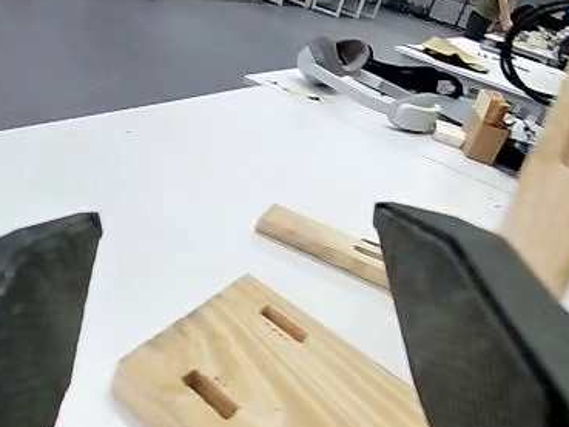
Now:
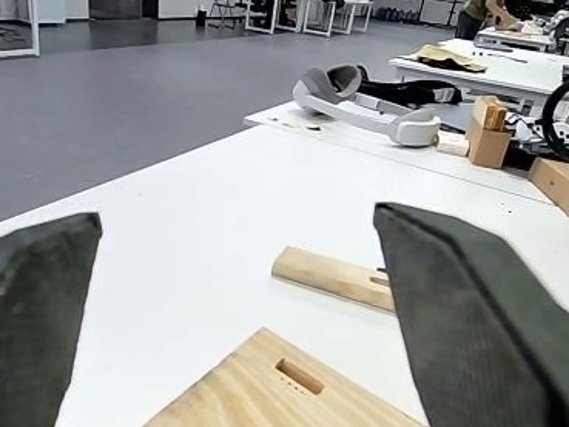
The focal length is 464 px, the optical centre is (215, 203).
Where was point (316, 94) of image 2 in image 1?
[322, 64]
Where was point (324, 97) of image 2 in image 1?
[329, 68]
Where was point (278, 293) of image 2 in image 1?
[260, 249]
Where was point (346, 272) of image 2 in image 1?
[330, 237]
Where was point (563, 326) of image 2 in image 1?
on the gripper
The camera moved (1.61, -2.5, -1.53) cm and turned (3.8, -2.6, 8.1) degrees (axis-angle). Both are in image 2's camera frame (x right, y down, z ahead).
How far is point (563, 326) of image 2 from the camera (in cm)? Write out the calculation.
Same point in image 1: it moves with the camera, so can't triangulate
Depth: about 5.8 cm
